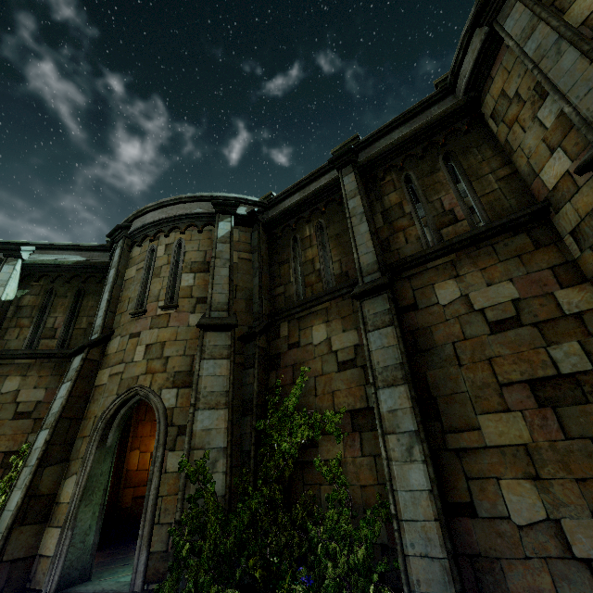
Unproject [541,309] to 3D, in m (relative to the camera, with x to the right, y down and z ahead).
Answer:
(4.05, 0.22, 4.90)

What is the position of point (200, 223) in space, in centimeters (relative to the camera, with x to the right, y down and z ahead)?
(-323, -245, 998)

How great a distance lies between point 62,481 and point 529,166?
12.2 metres

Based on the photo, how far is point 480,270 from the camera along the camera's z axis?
578 cm

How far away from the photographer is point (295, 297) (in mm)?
8547

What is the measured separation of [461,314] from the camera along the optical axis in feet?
18.4

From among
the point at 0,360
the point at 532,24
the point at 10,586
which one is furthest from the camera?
the point at 0,360

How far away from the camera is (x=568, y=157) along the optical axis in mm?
4949

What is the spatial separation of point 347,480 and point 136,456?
35.7 feet

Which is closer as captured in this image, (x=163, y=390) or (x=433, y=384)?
(x=433, y=384)

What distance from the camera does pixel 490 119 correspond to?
678 cm

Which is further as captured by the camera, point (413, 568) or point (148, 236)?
point (148, 236)

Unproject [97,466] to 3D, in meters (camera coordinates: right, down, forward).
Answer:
(-4.58, 3.92, 6.84)

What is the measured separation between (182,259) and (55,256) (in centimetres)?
640

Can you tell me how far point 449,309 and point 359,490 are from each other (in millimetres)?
3757

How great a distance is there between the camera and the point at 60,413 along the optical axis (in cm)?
725

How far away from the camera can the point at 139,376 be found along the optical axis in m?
7.58

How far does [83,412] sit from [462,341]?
9161 mm

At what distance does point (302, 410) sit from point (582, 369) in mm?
4927

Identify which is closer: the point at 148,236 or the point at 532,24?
the point at 532,24

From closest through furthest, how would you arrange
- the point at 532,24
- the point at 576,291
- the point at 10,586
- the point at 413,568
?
the point at 413,568 < the point at 576,291 < the point at 532,24 < the point at 10,586

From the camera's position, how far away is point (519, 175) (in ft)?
20.0

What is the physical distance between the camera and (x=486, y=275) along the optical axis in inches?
223
